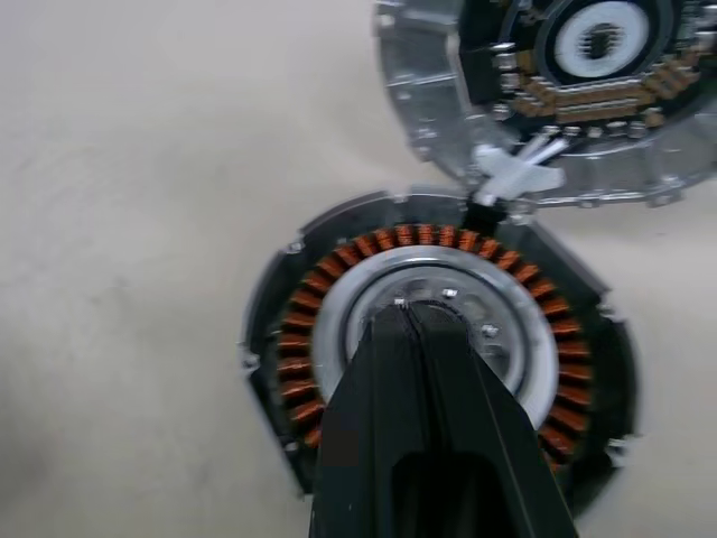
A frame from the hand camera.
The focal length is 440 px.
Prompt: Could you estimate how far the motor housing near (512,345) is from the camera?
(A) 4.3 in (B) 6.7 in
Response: A

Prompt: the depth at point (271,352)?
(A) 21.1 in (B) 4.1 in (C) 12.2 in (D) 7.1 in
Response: B

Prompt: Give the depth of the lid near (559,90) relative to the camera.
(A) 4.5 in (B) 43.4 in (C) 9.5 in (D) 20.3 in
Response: A

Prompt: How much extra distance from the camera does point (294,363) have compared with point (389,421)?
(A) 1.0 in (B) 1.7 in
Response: B

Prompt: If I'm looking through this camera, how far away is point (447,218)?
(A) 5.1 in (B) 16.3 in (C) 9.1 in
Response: A

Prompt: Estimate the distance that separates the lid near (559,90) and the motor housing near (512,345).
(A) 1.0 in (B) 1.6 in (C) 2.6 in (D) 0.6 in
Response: C

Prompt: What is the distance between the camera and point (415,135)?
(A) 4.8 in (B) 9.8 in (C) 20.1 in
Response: A

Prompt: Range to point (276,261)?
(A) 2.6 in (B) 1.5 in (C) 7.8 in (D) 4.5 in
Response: D

